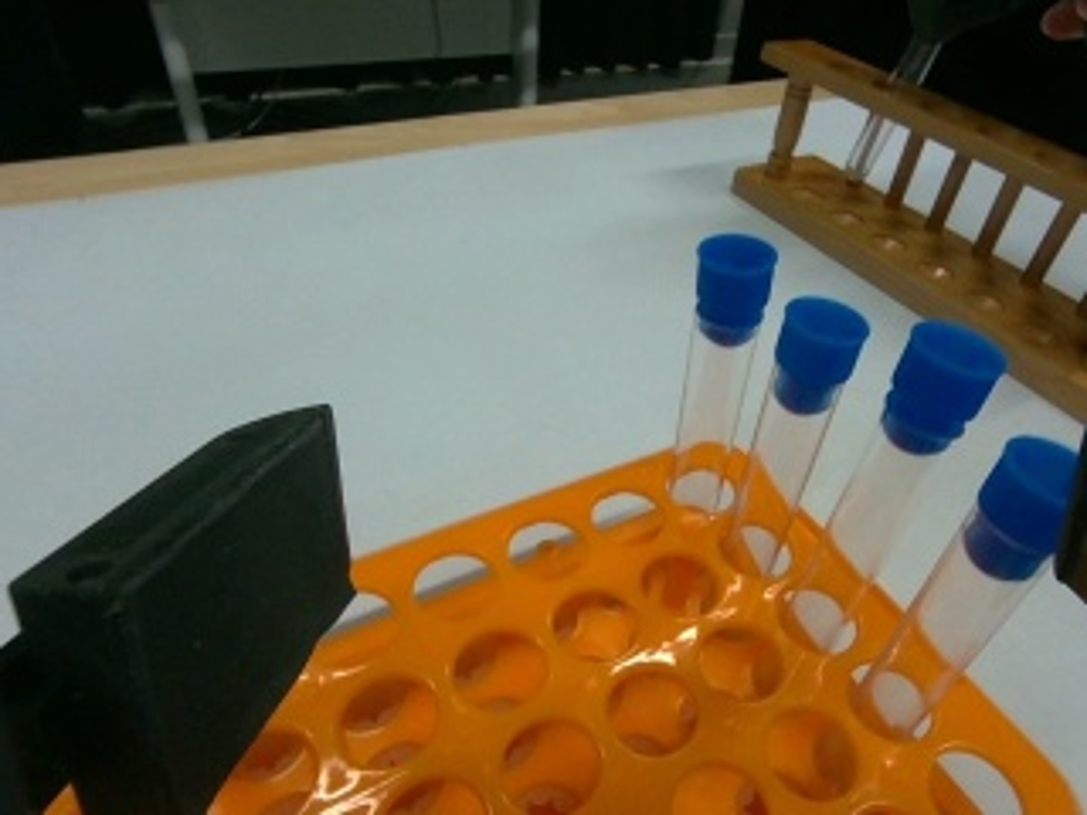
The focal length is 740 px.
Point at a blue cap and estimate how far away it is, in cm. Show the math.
Location: (949, 371)
Edge pixels: (907, 451), (968, 329)
Size in the image = √((968 - 907)² + (451 - 329)²) = 136 px
Actual size ≈ 2.3 cm
Distance from the camera = focal length · actual size / size in the image = 740 · 2.3 / 136 = 12.5 cm
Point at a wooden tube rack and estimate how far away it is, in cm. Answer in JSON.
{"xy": [1085, 354], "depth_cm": 32.8}
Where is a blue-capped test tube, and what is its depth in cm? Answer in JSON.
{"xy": [735, 256], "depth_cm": 15.0}
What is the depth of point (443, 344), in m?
0.304
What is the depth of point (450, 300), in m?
0.328
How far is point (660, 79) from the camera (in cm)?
252.5
